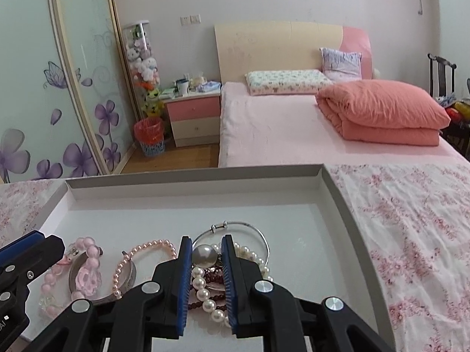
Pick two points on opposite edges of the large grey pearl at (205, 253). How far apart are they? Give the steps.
True size ≈ 1.3 cm
Edge pixels: (205, 244), (205, 268)
Apparent size = 268 - 244 = 24 px
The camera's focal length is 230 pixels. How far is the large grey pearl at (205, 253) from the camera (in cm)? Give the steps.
Distance = focal length × true size / apparent size = 230 × 1.3 / 24 = 12.5 cm
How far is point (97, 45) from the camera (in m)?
1.449
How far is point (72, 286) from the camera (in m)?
0.170
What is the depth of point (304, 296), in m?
0.148
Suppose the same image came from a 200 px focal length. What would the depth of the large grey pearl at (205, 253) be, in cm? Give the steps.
Distance = focal length × true size / apparent size = 200 × 1.3 / 24 = 10.8 cm
